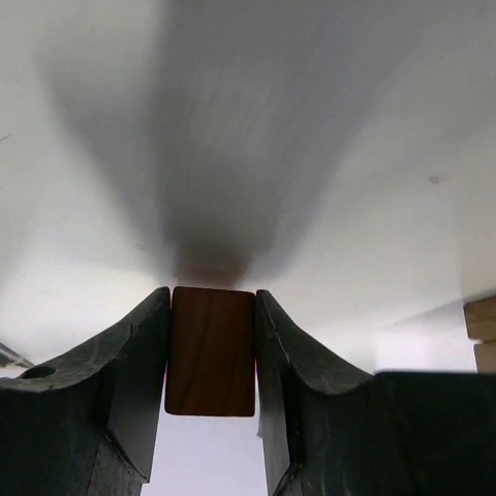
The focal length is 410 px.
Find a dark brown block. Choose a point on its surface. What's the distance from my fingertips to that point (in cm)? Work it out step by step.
Where the fingertips would meet: pixel (212, 296), depth ≈ 14.9 cm
Dark brown block: pixel (211, 374), depth ≈ 13.1 cm
Forward = object depth - fingertip depth = 13.1 - 14.9 = -1.8 cm
Right of the fingertips ≈ 0.0 cm
Down from the fingertips ≈ 2.3 cm
Straight-line distance = √(forward² + right² + down²) = √((-1.8)² + 0.0² + 2.3²) = 2.9 cm
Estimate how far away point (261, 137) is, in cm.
8.0
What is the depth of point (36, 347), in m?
0.384
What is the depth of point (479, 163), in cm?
8.3
